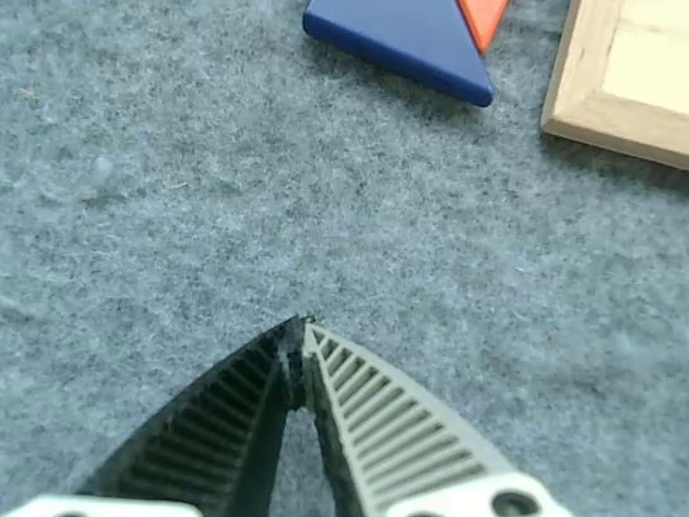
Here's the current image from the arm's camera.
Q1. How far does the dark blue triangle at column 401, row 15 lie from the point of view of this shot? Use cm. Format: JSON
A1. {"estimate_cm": 13.1}

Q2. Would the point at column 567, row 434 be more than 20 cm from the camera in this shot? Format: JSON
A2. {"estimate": false}

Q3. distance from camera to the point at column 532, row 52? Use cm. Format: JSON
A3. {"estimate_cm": 13.7}

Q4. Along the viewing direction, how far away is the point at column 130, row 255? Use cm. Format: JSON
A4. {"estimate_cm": 13.0}

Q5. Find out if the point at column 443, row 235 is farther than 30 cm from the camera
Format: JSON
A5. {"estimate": false}

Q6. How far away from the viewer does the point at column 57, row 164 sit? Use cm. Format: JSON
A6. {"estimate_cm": 13.3}

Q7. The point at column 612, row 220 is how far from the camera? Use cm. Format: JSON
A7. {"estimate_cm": 13.2}

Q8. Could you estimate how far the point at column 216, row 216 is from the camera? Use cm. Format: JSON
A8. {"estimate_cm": 13.2}

